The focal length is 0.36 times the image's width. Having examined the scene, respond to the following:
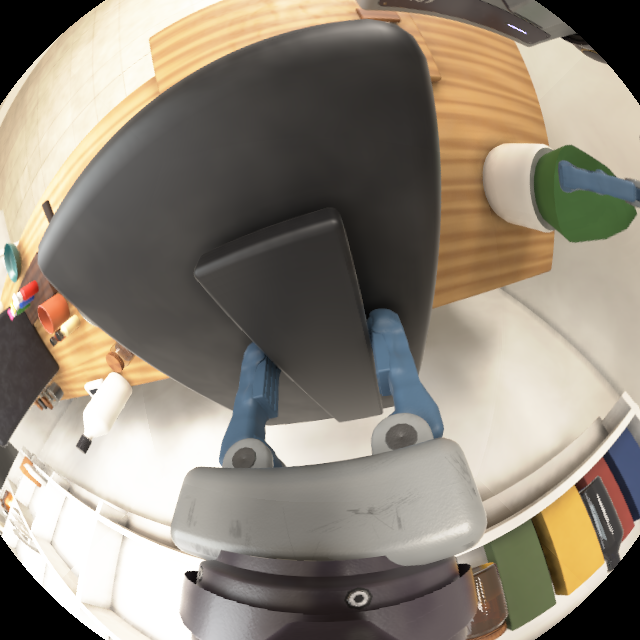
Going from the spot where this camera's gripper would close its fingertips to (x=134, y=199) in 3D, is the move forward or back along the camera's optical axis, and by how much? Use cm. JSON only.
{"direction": "back", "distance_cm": 6.8}

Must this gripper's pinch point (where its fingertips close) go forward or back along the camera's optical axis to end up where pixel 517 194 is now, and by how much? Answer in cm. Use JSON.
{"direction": "forward", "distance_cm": 14.2}

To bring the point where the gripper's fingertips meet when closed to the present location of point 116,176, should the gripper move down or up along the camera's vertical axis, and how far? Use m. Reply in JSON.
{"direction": "up", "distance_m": 0.061}

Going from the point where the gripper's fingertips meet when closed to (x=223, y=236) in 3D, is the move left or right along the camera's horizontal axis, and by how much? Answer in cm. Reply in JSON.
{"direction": "left", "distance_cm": 3.5}

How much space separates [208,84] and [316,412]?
0.276m

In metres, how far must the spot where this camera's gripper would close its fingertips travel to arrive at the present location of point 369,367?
0.031

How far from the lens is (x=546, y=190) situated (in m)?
0.199

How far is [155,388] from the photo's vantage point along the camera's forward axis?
1.335m

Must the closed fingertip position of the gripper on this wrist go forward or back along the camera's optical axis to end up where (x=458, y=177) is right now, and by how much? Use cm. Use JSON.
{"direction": "forward", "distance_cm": 22.2}

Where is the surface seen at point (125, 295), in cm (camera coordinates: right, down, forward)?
(-9.8, -1.2, 8.8)

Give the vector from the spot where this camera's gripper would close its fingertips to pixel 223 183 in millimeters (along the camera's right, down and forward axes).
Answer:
(-31, -54, -64)

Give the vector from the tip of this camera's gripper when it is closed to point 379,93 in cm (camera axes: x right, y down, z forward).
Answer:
(1.5, -7.3, -8.3)

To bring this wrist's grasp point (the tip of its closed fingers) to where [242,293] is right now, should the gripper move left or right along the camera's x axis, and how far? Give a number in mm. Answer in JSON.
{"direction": "left", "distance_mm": 27}

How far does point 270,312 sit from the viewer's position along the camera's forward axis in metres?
0.083

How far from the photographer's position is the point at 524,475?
380mm

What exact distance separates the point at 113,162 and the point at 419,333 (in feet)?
0.570

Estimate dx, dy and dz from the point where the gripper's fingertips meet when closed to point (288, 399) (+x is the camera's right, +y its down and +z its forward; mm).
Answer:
(-30, 62, 85)

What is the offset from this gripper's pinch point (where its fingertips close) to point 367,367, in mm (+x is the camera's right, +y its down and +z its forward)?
(26, 14, 3)

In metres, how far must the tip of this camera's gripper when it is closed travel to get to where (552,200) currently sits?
0.417

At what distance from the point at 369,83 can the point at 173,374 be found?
20.6cm
